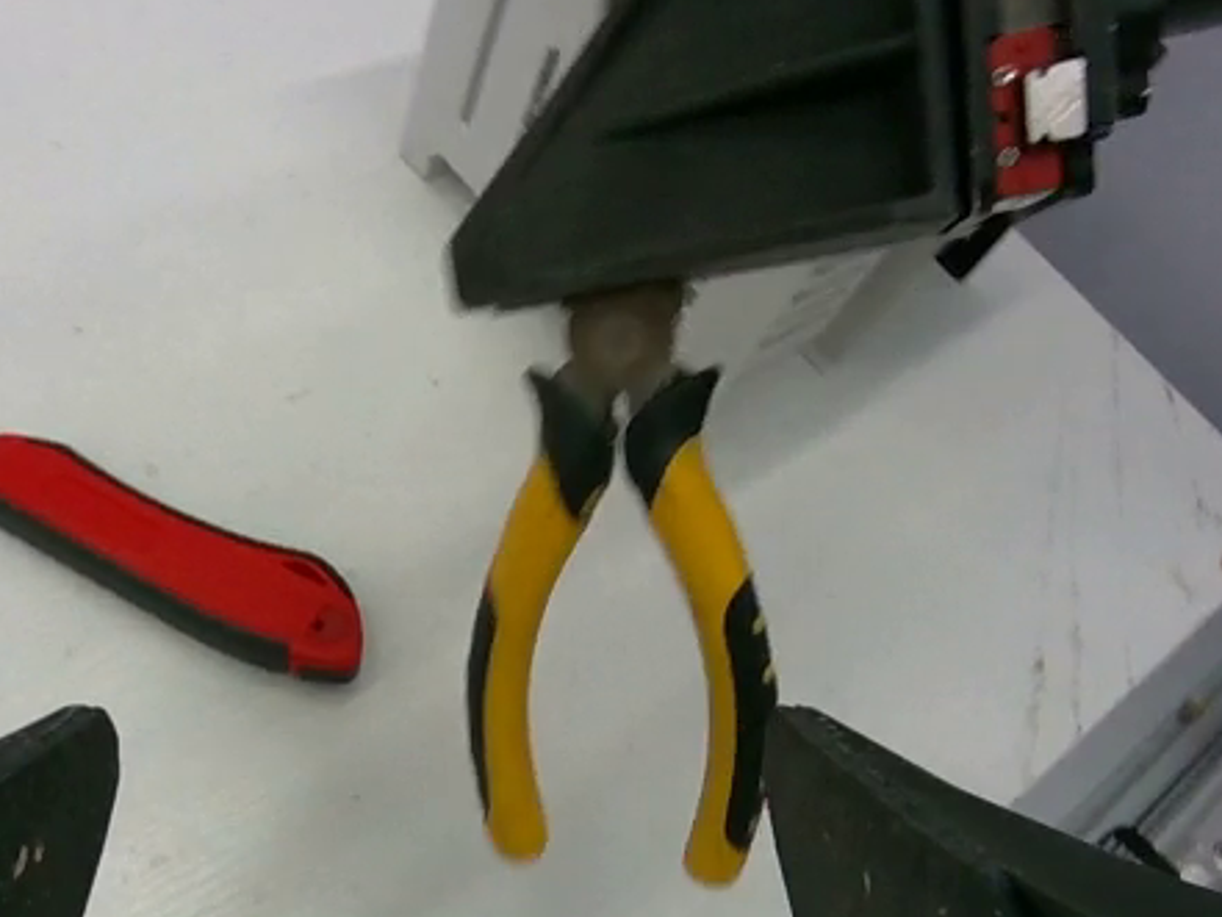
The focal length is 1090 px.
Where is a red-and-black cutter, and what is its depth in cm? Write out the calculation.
Pixel: (270, 605)
Edge pixels: (122, 597), (162, 505)
Span in pixels = sqrt((162 - 122)^2 + (597 - 505)^2) = 100 px
Physical span: about 3.1 cm
Distance from the camera = focal length * physical span / span in pixels = 1090 * 3.1 / 100 = 33.8 cm
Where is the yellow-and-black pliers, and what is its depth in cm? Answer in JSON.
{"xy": [622, 333], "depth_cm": 18.3}
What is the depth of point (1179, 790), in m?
0.416
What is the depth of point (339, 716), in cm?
34.7
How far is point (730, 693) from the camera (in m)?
0.199
